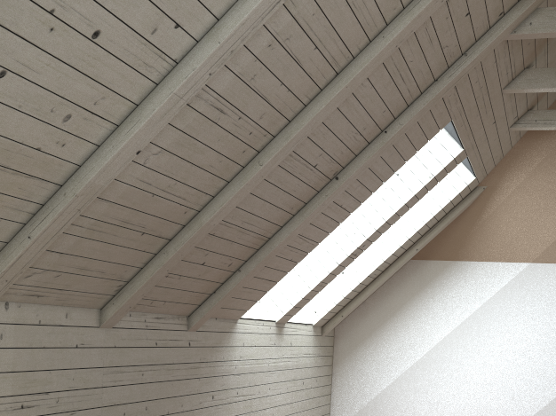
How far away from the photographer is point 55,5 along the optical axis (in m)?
1.40

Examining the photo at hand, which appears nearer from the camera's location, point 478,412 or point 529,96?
point 529,96

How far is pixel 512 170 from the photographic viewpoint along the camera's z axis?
4.36 m

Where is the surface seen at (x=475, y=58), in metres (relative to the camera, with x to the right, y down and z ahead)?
(0.67, -0.50, 2.75)

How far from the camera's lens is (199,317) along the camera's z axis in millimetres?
2936

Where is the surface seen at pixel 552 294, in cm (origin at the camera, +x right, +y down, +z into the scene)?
(161, 49, 450)

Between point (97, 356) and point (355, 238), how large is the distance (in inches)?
67.9

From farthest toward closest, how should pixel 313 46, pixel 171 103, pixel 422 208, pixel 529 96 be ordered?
pixel 422 208 → pixel 529 96 → pixel 313 46 → pixel 171 103

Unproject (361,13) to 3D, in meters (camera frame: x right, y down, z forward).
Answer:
(0.21, -0.48, 2.09)

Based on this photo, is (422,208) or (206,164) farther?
(422,208)

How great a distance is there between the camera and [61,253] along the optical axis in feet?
6.57

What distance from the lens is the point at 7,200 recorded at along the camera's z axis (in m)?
1.70

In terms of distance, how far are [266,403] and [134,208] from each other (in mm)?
1923

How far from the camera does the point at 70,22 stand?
1448 millimetres

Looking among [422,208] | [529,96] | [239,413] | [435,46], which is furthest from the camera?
[422,208]

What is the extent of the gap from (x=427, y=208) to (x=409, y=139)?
1317 millimetres

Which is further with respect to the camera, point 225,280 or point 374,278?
point 374,278

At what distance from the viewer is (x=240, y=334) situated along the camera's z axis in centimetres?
343

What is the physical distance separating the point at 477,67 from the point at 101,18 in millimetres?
1816

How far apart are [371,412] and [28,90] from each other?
3.69 meters

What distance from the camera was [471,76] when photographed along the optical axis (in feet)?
9.82

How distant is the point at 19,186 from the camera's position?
5.54 ft

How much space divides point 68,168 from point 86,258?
1.34 feet
